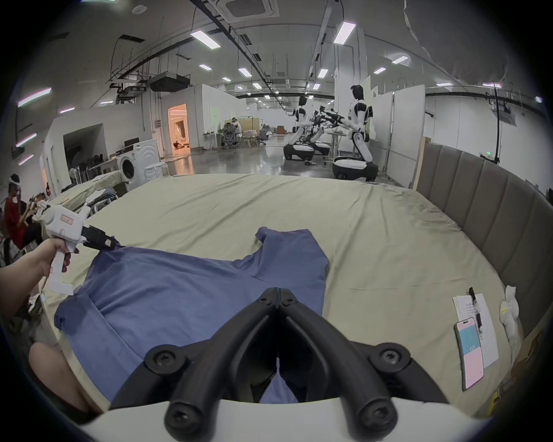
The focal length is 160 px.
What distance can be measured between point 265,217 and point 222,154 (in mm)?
5679

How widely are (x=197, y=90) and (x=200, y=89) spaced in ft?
0.528

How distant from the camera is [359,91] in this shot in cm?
172.2

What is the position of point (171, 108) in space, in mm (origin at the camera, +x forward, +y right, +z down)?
(5370, -4869, -5246)

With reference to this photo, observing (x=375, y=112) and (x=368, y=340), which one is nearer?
(x=368, y=340)

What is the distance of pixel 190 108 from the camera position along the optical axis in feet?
17.877

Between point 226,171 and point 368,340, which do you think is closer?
point 368,340

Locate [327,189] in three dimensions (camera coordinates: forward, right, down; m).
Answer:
(0.758, 0.249, -0.152)

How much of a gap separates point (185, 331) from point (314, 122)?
3.994 metres

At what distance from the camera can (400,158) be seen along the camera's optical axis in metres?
2.214

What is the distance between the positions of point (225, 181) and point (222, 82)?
28.940ft

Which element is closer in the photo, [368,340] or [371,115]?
[368,340]

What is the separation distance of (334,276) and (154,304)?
36.6 cm

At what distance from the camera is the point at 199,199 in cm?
65.6

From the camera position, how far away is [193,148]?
6.481m

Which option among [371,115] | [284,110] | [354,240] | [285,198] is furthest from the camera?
[284,110]

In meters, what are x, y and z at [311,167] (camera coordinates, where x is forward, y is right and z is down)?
(3.305, 0.744, -1.140)

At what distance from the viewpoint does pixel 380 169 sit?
2.976 metres

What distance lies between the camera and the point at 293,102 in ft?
21.106

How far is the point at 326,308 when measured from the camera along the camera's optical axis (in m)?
0.252

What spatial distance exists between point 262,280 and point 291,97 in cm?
850.2

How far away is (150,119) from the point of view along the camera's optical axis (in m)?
4.892

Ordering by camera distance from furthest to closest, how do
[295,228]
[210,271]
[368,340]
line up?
1. [295,228]
2. [210,271]
3. [368,340]
